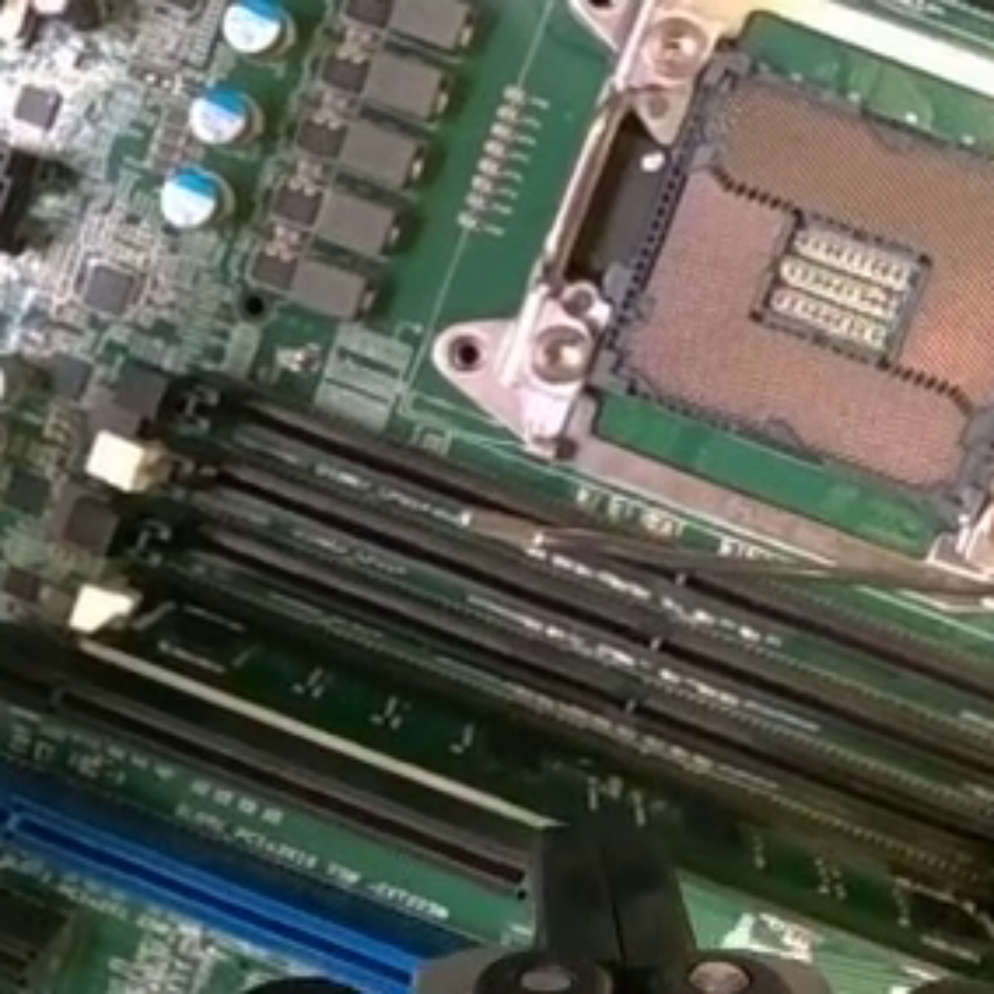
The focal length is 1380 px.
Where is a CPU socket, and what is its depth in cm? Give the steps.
Pixel: (946, 323)
Edge pixels: (759, 538), (946, 39)
Apparent size = √((946 − 759)² + (538 − 39)²) = 533 px
Physical size ≈ 7.7 cm
Depth = focal length × physical size ÷ apparent size = 1380 × 7.7 ÷ 533 = 19.9 cm
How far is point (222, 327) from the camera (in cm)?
20.6
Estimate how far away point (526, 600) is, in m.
0.202
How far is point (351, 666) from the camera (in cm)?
19.9
